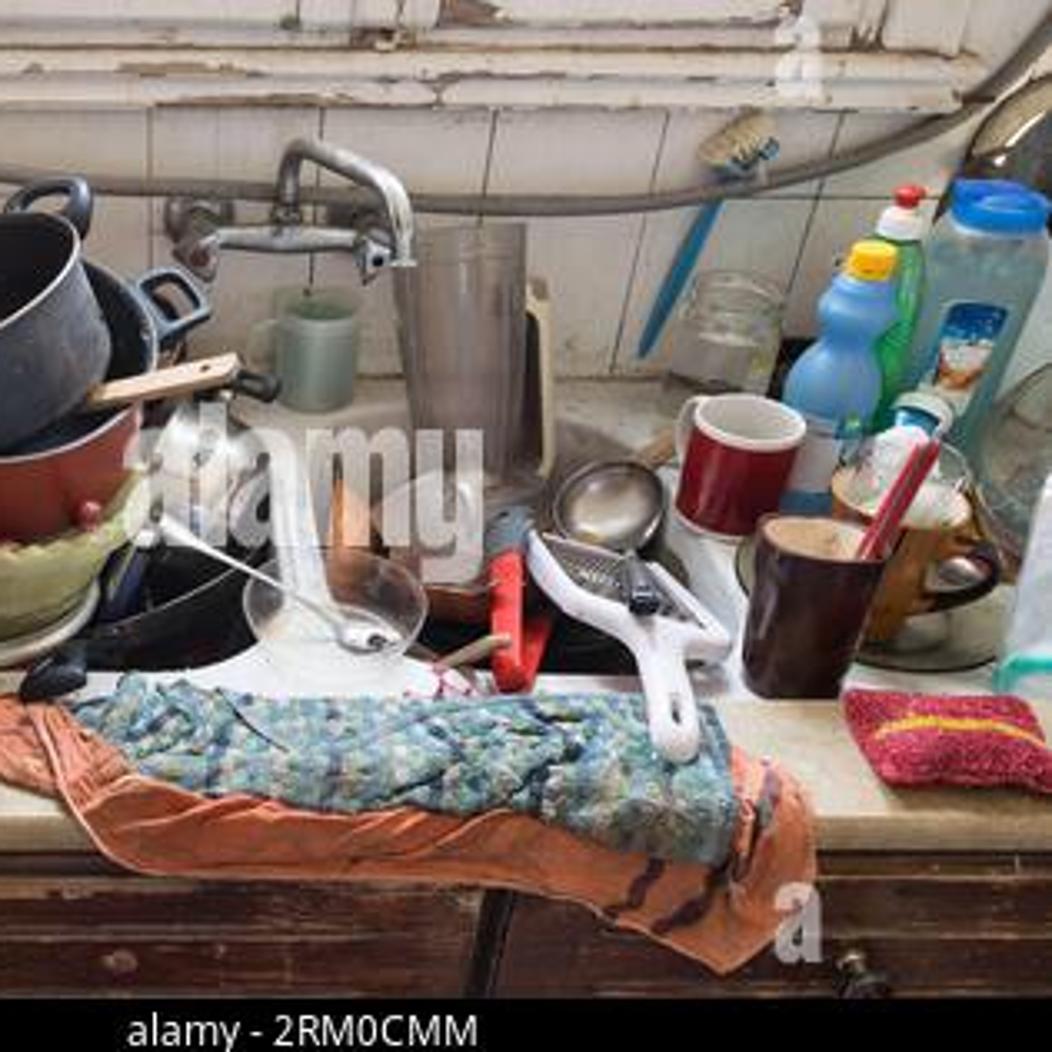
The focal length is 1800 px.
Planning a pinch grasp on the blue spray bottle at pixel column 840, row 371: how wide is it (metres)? 0.07 m
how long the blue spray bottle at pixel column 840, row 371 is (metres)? 0.24 m
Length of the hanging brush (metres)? 0.25 m
